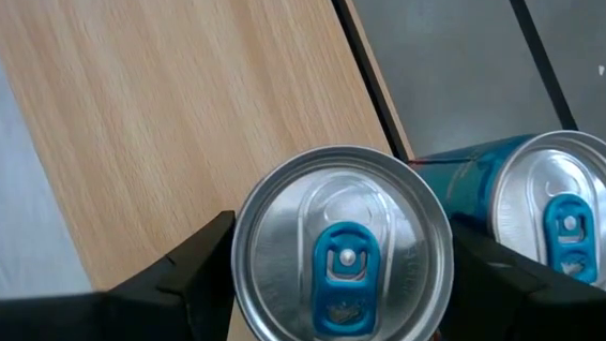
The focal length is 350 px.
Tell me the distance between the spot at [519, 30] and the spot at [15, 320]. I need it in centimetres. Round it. 176
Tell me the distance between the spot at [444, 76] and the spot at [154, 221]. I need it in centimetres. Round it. 134
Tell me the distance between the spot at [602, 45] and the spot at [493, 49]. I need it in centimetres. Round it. 56
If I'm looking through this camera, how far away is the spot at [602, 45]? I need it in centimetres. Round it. 152
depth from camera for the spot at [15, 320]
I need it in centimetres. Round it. 3
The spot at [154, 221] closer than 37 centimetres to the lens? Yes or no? Yes.
